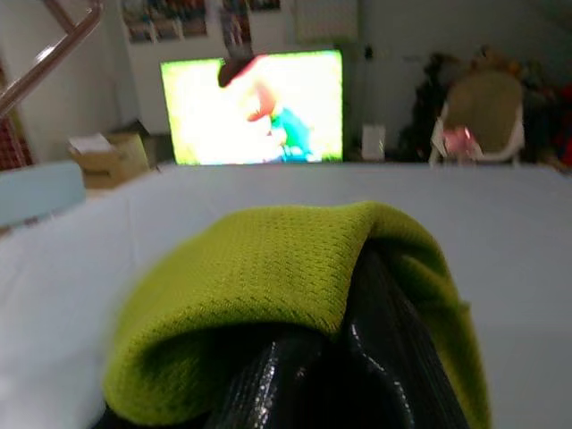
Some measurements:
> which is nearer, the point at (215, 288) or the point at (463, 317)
Going with the point at (215, 288).
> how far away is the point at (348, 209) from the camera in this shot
It's 0.08 m away.
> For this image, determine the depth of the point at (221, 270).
The camera is 0.07 m from the point at (221, 270).
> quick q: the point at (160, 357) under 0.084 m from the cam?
Yes
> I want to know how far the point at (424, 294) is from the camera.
It's 0.10 m away.
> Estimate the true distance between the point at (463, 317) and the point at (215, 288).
Just about 0.08 m.
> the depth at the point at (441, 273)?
Roughly 0.10 m from the viewpoint.
